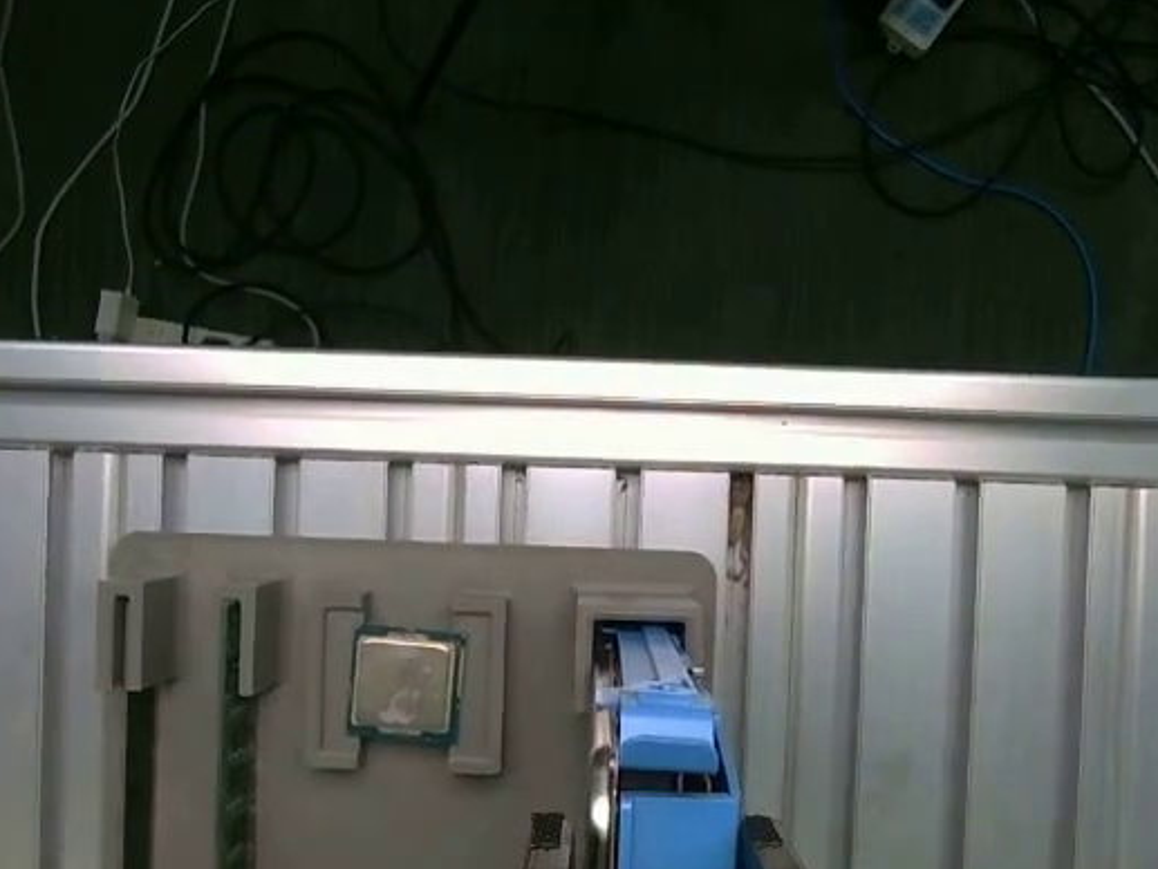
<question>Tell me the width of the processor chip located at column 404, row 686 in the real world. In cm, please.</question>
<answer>3.7 centimeters</answer>
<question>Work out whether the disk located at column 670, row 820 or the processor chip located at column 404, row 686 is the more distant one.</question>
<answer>the processor chip</answer>
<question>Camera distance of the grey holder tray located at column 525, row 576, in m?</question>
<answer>0.304 meters</answer>
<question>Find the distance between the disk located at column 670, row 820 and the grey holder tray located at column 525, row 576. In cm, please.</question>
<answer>16.3 centimeters</answer>
